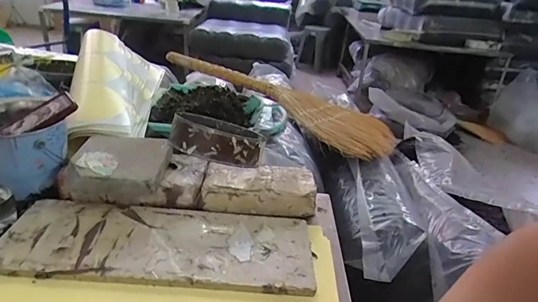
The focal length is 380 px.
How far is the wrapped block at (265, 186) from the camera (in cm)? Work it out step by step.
Opposite edges: (201, 187), (317, 193)
True span: about 21.0 cm
Apparent span = sqrt((317 - 201)^2 + (193 - 187)^2) = 116 px
Depth = focal length * true span / apparent span = 380 * 21.0 / 116 = 68.8 cm
